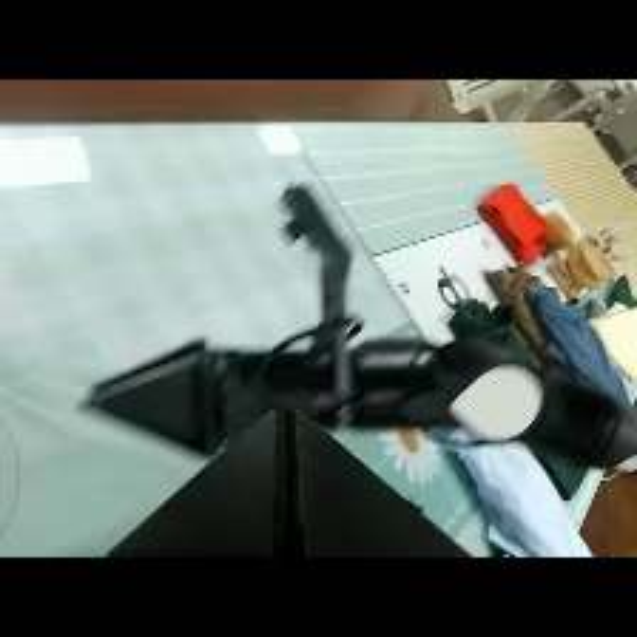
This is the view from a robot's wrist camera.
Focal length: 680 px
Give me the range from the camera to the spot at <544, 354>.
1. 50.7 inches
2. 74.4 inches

1

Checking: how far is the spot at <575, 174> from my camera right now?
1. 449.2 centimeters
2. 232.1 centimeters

2

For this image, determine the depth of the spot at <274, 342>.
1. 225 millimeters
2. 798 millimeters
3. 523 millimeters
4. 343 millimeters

2

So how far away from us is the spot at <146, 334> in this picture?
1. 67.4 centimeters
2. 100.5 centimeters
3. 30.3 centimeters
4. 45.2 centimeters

1

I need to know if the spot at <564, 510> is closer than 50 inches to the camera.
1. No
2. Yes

2

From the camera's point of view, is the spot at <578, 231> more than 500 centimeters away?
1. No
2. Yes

1

